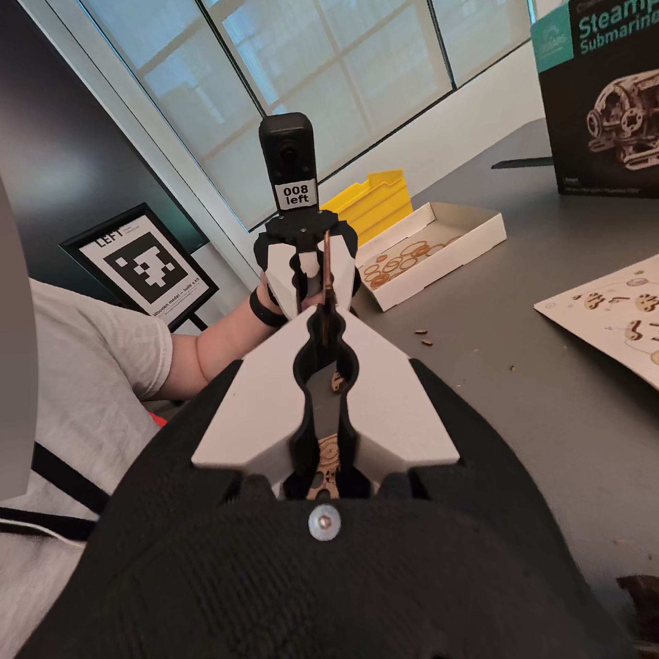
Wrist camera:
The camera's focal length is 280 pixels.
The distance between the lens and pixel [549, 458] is 15.1cm.
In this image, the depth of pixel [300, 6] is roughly 211.1cm.
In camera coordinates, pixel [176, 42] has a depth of 212.5cm.
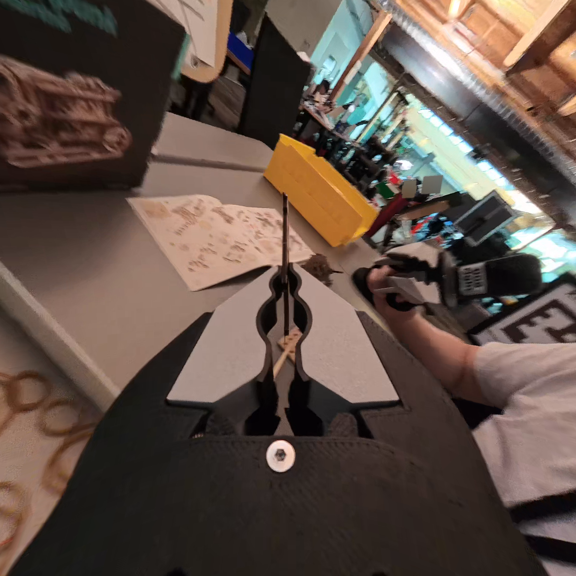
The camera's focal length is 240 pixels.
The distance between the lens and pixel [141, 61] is 19.7cm.
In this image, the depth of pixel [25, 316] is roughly 14.4cm.
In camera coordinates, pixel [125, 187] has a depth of 28.4cm.
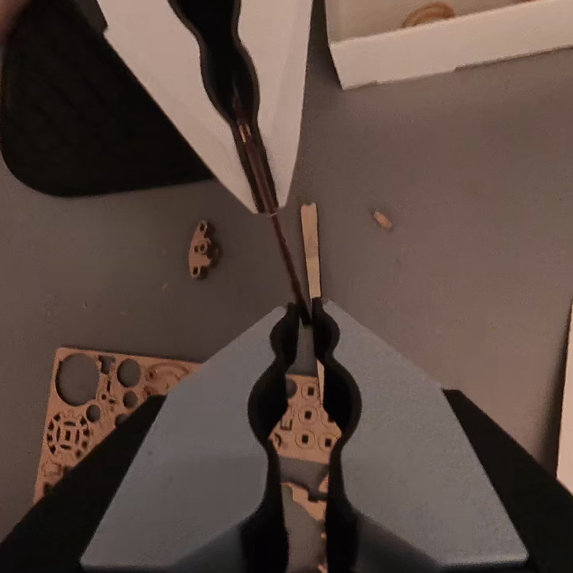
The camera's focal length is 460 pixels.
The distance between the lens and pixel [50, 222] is 30.5cm.
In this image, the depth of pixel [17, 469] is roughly 27.6cm.
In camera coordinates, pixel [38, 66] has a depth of 30.5cm.
